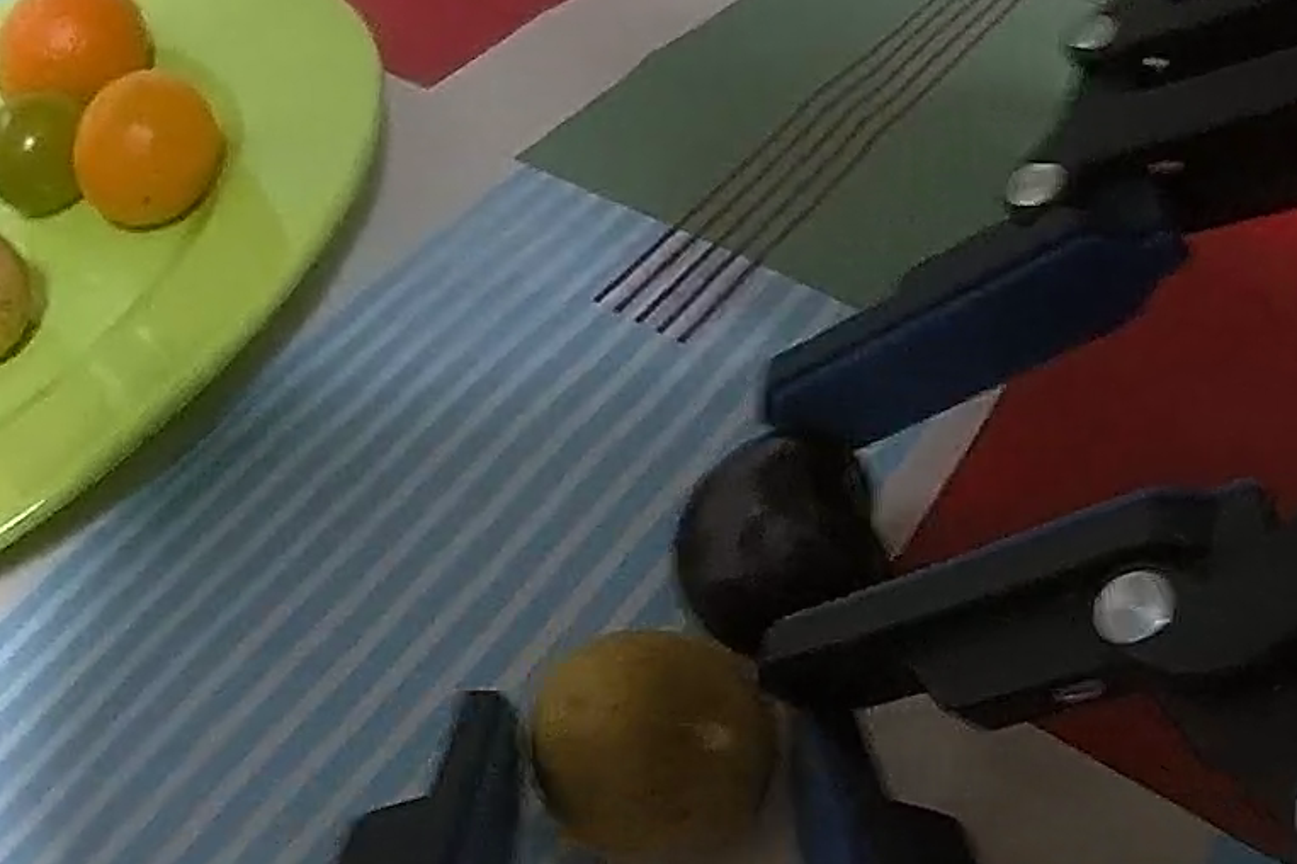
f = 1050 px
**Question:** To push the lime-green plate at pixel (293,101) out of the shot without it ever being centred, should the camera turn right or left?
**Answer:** Right

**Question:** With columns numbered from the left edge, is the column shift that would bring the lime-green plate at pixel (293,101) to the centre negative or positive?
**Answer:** Positive

